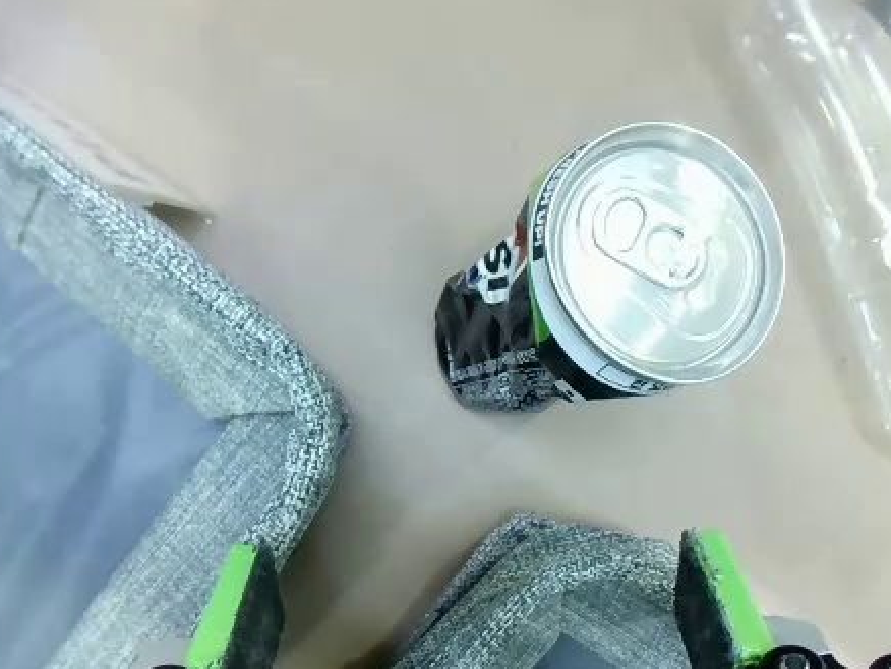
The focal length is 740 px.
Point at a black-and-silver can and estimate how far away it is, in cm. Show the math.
Pixel: (631, 281)
Endpoints: (589, 145), (623, 395)
Apparent size = √((623 − 589)² + (395 − 145)²) = 252 px
True size ≈ 5.0 cm
Depth = focal length × true size ÷ apparent size = 740 × 5.0 ÷ 252 = 14.7 cm
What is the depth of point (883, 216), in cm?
26.3
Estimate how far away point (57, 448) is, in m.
0.23
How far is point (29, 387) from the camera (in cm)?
23.1
